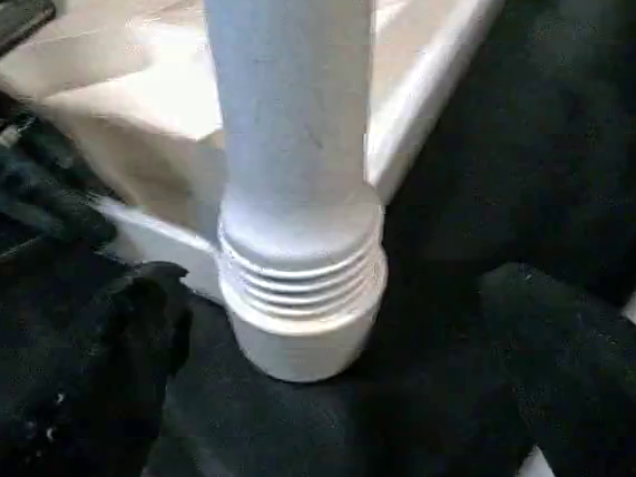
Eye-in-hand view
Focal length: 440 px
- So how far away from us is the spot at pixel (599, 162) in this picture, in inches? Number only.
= 10.9
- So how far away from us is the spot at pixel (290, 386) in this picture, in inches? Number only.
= 6.6
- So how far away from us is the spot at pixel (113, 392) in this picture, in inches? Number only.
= 2.6
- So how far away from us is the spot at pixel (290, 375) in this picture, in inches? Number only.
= 6.4
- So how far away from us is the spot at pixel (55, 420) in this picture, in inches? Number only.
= 2.2
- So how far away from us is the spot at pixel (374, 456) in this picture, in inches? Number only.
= 5.9
